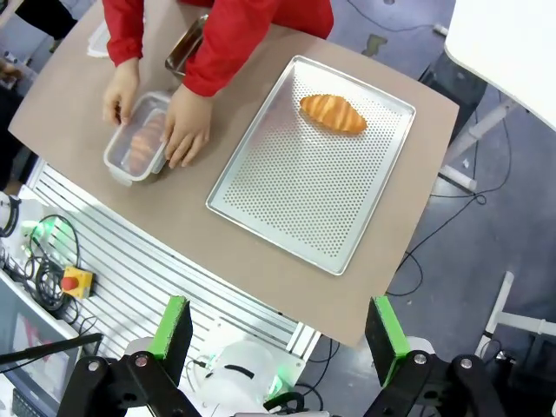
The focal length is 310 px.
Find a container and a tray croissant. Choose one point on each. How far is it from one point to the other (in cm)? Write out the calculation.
Container: at (135, 148), depth ≈ 63.8 cm
Tray croissant: at (332, 114), depth ≈ 60.7 cm
Gap across the image ≈ 42.8 cm
Depth gap = 63.8 - 60.7 = 3.1 cm
Total distance = √(gap across the image² + depth gap²) = √(42.8² + 3.1²) = 42.9 cm
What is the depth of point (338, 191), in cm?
62.4
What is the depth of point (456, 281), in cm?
141.4
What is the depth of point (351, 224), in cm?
61.0
